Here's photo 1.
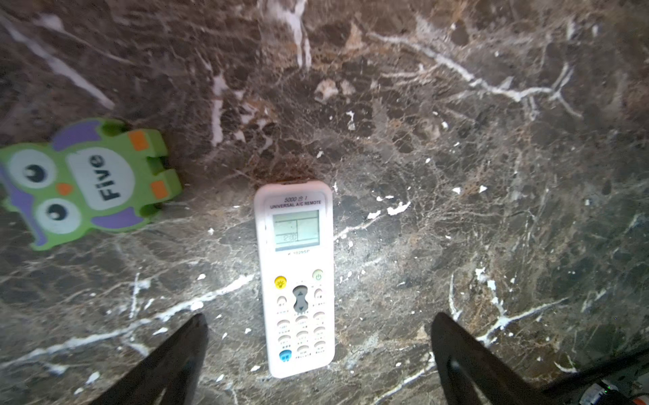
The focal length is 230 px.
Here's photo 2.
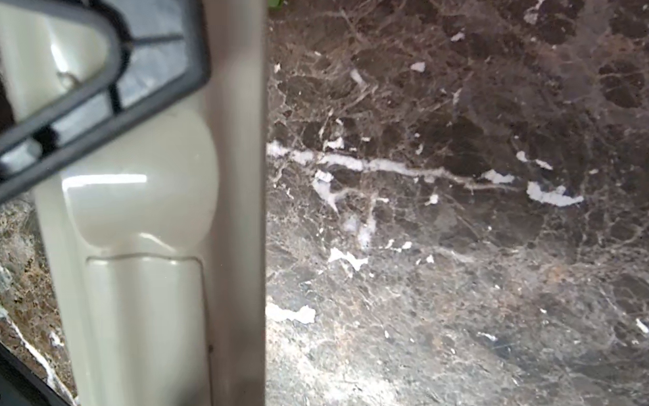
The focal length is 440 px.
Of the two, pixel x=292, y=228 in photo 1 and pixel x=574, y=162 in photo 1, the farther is pixel x=574, y=162 in photo 1.
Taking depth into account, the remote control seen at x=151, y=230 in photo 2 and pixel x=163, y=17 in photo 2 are 3.8 cm apart.
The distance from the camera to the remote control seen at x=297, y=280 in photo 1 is 15.5 cm.
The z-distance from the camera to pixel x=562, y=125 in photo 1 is 21.5 cm.
